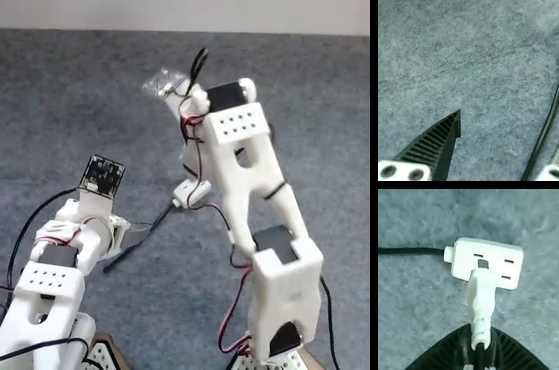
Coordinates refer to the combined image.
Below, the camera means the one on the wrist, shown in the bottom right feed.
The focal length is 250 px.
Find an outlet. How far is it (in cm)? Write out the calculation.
Position in the image: (505, 260)
Opposite edges: (443, 253), (520, 269)
Span in the image = sqrt((520 - 443)**2 + (269 - 253)**2) = 79 px
Actual span ~ 5.7 cm
Distance = focal length * actual span / span in the image = 250 * 5.7 / 79 = 18.0 cm
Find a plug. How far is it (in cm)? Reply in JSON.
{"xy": [481, 291], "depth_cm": 11.5}
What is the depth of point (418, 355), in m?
0.223
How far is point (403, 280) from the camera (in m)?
0.199
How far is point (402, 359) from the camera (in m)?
0.224
